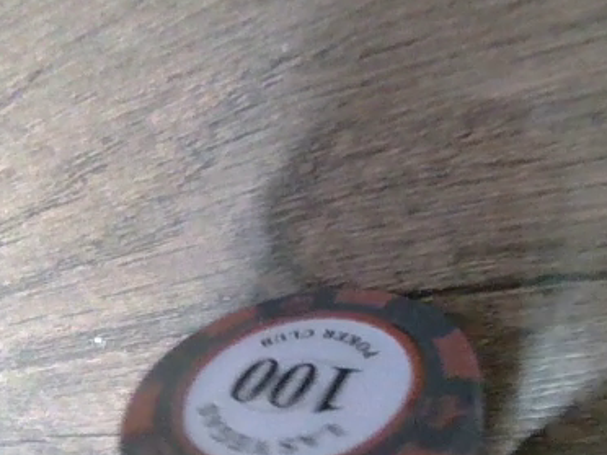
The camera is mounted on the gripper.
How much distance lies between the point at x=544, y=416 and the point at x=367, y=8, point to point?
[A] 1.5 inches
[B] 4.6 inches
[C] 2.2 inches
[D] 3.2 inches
C
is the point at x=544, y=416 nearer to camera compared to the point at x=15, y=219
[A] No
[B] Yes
B
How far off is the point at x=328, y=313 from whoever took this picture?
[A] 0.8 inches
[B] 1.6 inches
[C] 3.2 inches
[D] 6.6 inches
C
